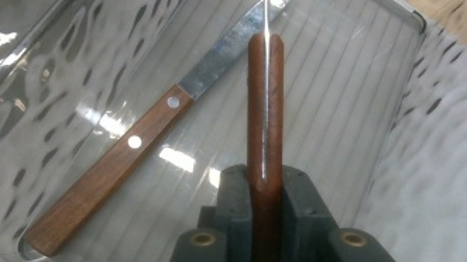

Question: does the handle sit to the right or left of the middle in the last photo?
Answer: left

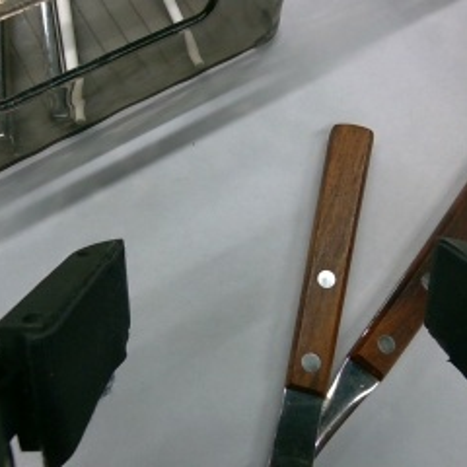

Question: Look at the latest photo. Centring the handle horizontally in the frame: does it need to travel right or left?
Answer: left

